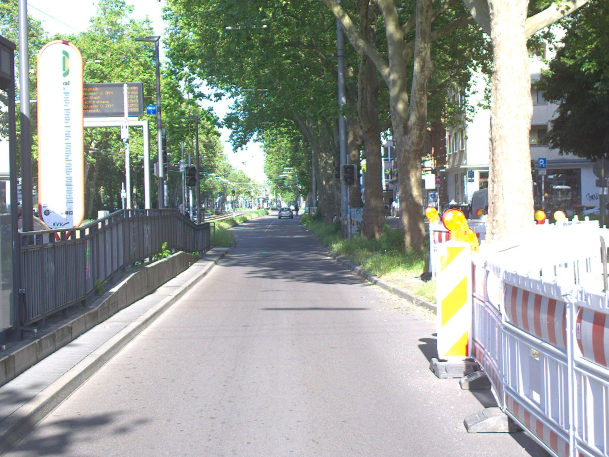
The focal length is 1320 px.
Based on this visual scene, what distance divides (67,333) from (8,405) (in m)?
3.58

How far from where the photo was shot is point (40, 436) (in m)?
8.82

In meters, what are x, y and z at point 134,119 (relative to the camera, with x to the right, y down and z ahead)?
(-3.33, -2.12, 25.85)

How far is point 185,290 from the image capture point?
2274 centimetres

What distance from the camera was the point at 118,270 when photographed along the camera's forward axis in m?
18.1

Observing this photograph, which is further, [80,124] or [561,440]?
[80,124]

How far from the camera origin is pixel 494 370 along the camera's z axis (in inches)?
439

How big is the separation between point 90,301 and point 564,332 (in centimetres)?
982

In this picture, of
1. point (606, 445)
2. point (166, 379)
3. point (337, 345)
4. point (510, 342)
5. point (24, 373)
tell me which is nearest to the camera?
point (606, 445)

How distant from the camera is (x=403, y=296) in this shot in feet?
74.4

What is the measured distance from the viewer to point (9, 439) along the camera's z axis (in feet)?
26.6

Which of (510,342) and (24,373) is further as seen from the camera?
(24,373)

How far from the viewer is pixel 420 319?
1800 cm

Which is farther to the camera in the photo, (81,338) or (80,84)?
(80,84)

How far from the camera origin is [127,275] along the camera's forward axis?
19.3 m

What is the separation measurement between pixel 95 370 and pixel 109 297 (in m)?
5.35

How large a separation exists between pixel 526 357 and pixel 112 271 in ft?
32.8

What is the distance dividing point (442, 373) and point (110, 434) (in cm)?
418

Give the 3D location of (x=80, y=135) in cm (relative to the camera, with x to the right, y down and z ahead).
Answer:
(-268, -111, 1578)

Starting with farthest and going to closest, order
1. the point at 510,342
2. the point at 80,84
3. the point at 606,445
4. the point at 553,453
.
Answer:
1. the point at 80,84
2. the point at 510,342
3. the point at 553,453
4. the point at 606,445

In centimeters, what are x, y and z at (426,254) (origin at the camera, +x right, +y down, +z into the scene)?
(256, 55, 2779)

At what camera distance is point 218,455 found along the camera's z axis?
321 inches

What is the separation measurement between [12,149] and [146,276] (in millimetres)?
8759
